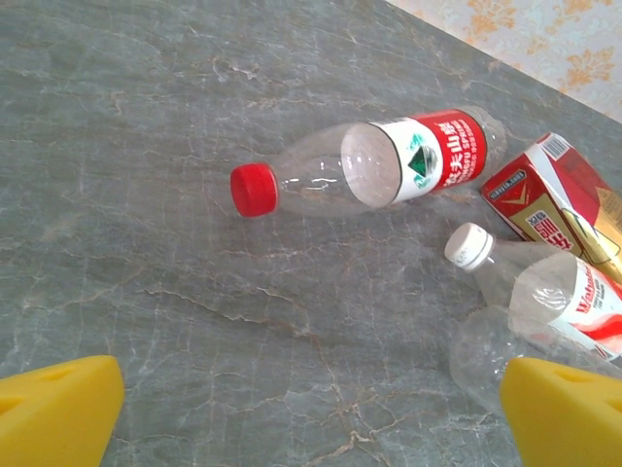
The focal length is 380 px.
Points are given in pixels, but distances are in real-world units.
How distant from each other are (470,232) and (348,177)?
0.10 metres

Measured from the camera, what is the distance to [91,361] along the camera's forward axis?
8.6 cm

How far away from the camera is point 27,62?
261 millimetres

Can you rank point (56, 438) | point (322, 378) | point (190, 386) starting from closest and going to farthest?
point (56, 438) < point (190, 386) < point (322, 378)

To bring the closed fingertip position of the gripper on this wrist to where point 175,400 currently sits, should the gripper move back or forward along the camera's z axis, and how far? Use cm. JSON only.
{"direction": "forward", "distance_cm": 10.7}

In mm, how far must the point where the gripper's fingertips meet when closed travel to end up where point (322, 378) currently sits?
147

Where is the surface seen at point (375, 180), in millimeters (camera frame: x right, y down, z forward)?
(45, -35, 247)

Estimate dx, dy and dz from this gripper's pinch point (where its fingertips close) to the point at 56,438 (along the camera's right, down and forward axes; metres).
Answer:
(-0.049, 0.004, -0.022)

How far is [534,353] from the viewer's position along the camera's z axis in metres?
0.22

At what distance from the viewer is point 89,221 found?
22.7 cm

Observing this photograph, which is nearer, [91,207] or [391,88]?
[91,207]

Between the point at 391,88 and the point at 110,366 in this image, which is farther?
the point at 391,88

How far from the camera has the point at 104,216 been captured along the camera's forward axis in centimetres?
23.1

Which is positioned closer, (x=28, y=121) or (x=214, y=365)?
(x=214, y=365)

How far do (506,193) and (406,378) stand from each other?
18.1 cm

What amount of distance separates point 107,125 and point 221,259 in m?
0.12

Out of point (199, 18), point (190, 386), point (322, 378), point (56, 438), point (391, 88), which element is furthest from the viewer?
point (391, 88)

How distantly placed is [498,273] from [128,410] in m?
0.24

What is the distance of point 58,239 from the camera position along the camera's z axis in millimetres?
217

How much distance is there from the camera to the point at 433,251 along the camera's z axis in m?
0.30

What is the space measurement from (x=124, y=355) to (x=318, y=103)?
0.812ft

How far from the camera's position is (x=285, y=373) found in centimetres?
22.5

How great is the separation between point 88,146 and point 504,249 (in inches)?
11.36

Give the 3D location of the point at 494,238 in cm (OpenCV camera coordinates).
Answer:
(13.2, 0.3, 26.6)

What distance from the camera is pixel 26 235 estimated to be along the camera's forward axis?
0.697 ft

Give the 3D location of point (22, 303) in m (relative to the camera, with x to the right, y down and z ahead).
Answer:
(-0.148, 0.036, 0.198)

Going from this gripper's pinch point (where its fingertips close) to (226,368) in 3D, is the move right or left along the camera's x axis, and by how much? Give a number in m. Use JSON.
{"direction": "left", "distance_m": 0.046}
